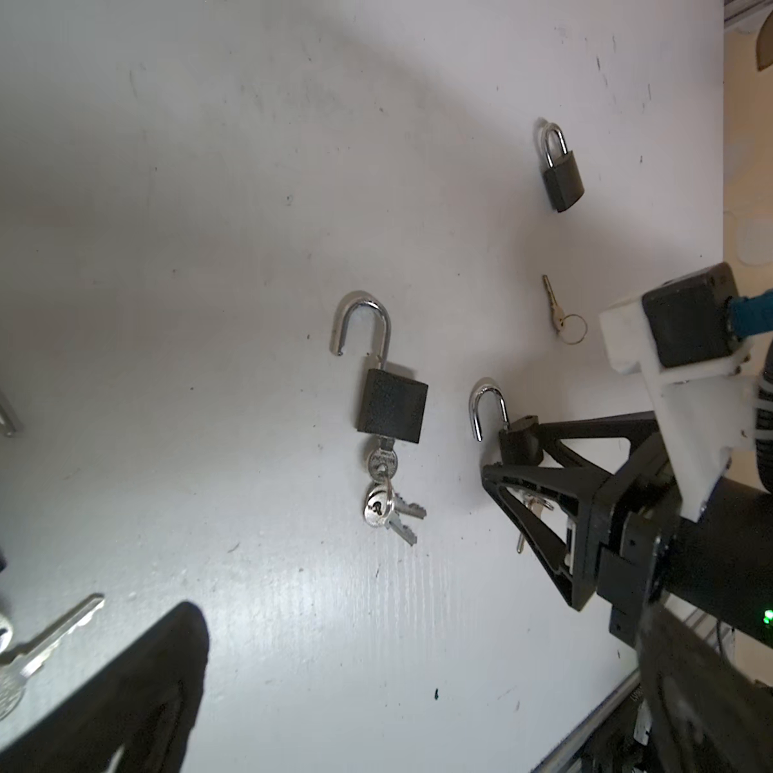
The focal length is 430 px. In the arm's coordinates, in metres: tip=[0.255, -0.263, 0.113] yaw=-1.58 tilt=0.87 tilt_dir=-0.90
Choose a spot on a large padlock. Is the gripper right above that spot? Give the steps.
Large padlock: pixel (393, 398)
Where the gripper would land: (244, 533)
Error right in the image: about 0.064 m
Error up in the image: about 0.050 m
Image right, in the arm's axes = (cos(yaw), sin(yaw)) = (cos(-1.58), sin(-1.58)) = (-0.009, -1.000)
Image up, in the arm's axes = (-sin(yaw), cos(yaw)) = (1.000, -0.009)
Move = error right * image right + error up * image up = 0.064 * (-0.009, -1.000) + 0.050 * (1.000, -0.009) = (0.049, -0.064) m
Target = tip + move = (0.255, -0.263) + (0.049, -0.064) = (0.304, -0.327) m
Length of the move = sqrt(0.049^2 + (-0.064)^2) = 0.081 m
Lined up (within 0.02 m)? 0.081 >= 0.02, so no
